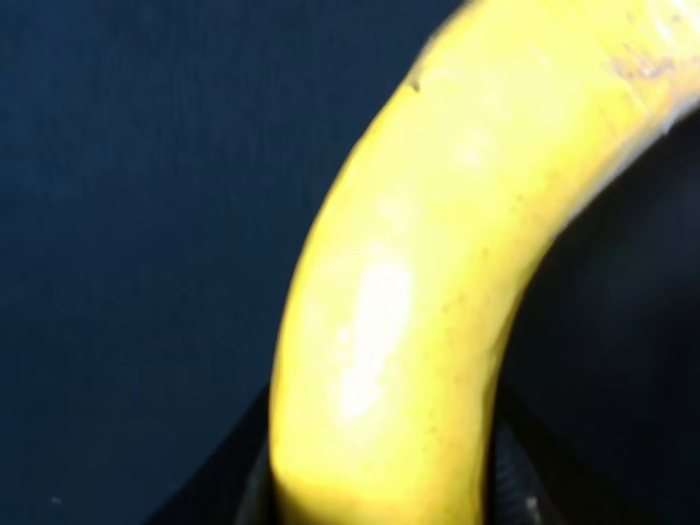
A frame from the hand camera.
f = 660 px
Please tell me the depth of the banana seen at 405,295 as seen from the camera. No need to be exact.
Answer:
3 in
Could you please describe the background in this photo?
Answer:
The background is very dark, with a navy blue tone on the left and near-black on the right.
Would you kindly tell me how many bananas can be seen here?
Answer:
Just one banana.
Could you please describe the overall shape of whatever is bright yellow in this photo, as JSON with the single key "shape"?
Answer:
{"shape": "curved"}
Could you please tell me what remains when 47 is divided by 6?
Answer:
A remainder of 5.
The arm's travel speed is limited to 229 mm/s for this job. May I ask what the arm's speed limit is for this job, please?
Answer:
The arm's travel speed is limited to 229 mm/s.
